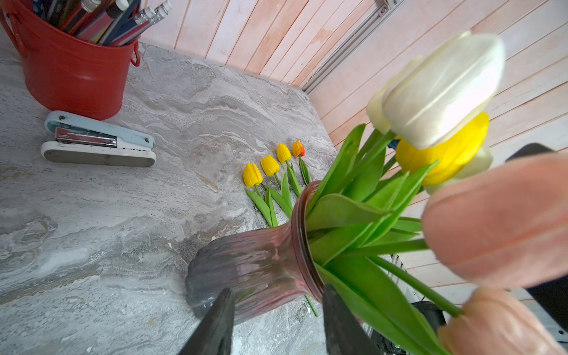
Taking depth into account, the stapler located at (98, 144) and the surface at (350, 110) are 756 mm apart.
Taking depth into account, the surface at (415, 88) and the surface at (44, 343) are 323 mm apart.
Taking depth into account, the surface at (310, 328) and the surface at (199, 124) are 409 mm apart.
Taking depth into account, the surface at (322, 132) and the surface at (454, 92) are 700 mm apart.
